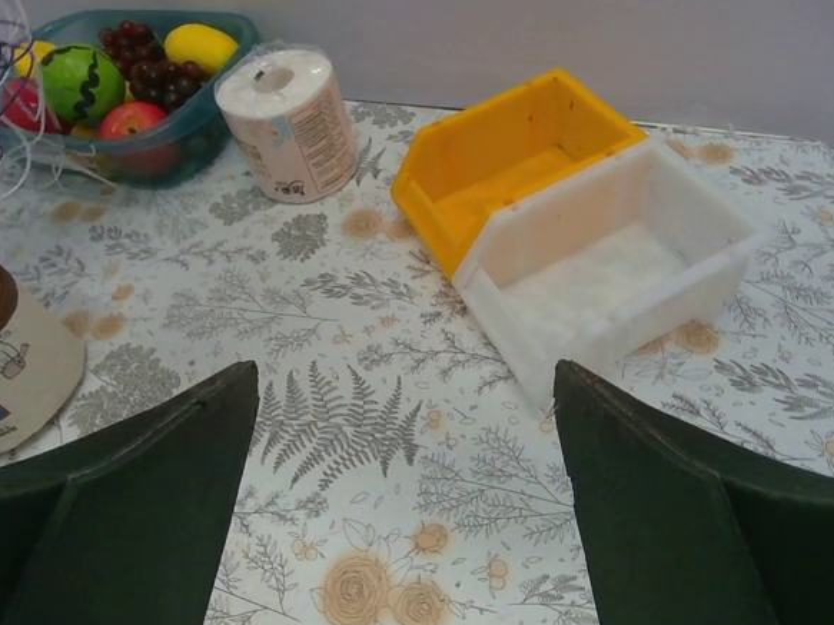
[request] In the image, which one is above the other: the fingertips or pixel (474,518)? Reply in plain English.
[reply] The fingertips appear above pixel (474,518) in the image.
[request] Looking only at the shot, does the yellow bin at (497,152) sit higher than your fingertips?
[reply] Yes.
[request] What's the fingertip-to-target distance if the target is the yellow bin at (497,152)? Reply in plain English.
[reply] 40.9cm away.
